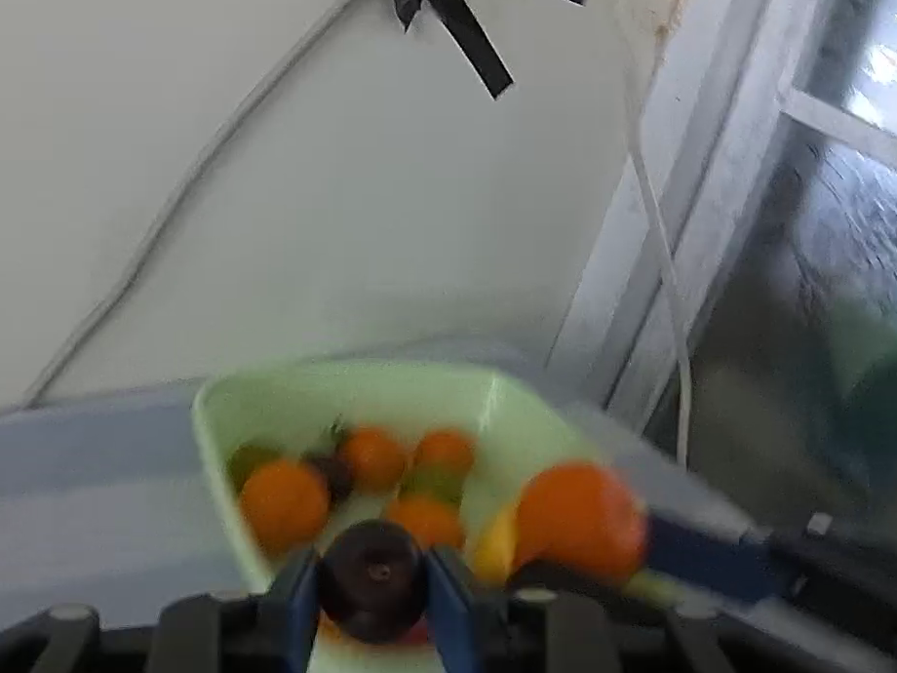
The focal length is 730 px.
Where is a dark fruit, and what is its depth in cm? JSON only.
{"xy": [372, 587], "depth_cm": 13.9}
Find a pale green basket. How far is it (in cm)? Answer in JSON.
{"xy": [286, 407], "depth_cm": 33.0}
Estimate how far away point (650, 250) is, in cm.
53.1
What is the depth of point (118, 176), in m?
0.319
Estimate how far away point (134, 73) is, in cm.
29.4
